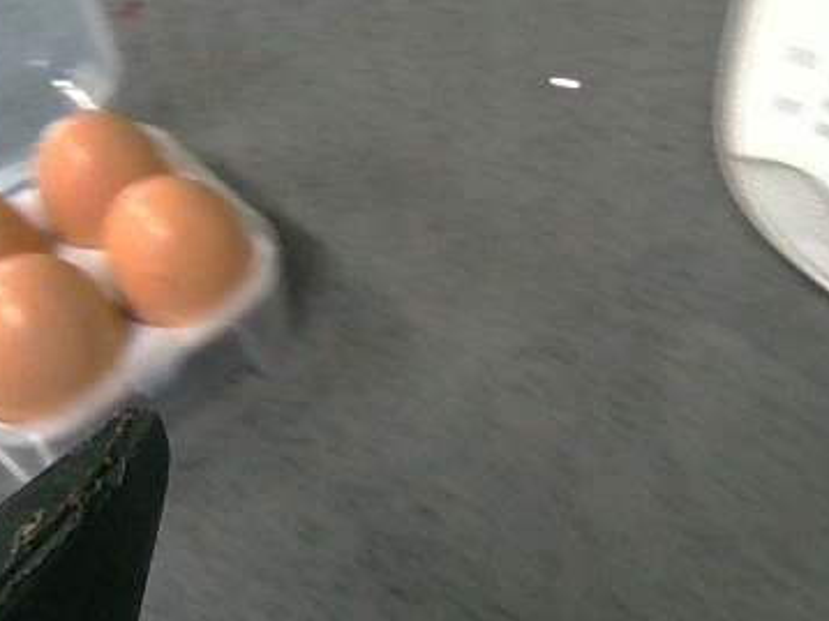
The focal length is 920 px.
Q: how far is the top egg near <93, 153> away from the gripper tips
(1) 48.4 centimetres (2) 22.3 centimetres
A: (2)
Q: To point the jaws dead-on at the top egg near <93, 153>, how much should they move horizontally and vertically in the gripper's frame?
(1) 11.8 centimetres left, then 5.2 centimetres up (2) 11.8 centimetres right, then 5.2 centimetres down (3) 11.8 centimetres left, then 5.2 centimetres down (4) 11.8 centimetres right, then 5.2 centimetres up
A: (3)
